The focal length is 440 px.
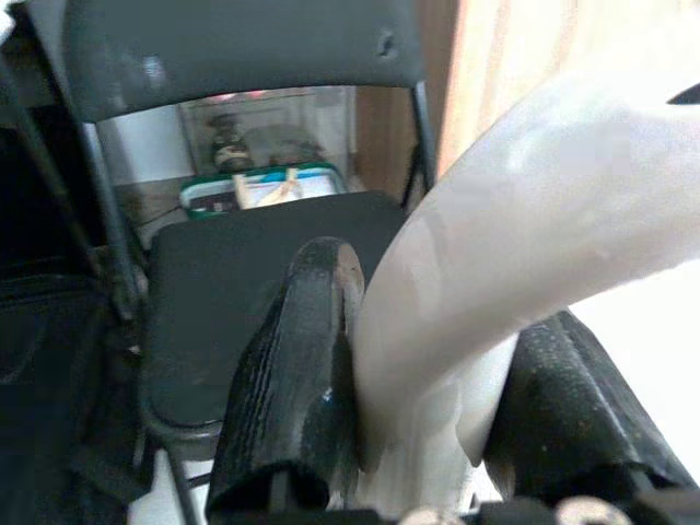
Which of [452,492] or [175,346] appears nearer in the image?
[452,492]

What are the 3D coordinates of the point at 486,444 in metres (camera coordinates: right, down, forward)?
(0.020, 0.028, 0.067)

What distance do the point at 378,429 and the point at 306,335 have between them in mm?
18

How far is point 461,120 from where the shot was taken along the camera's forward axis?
925 millimetres

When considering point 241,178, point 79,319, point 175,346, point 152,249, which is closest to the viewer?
point 175,346

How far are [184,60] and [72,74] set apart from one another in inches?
4.85

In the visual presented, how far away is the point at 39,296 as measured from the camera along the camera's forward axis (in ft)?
2.624

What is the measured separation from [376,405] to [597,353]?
3.2 cm

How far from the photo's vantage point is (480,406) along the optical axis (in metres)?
0.060

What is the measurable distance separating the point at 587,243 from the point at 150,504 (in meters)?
0.864

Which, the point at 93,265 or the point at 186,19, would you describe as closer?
the point at 186,19

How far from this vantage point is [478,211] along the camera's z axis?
65 millimetres

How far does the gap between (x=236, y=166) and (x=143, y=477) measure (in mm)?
793

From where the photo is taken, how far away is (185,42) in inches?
20.43

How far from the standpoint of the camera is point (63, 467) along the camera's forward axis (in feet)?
1.923

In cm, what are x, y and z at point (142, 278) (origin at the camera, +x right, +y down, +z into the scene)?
(-28.1, 2.6, 58.2)

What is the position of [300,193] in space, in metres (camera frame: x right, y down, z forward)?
(-0.122, -0.152, 1.011)

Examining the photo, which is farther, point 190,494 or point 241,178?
point 241,178

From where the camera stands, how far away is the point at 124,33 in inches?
19.57

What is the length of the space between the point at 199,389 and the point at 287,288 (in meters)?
0.406

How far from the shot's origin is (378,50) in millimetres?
588

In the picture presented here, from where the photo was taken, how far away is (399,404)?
2.36 inches

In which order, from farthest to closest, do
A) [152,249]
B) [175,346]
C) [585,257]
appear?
1. [152,249]
2. [175,346]
3. [585,257]
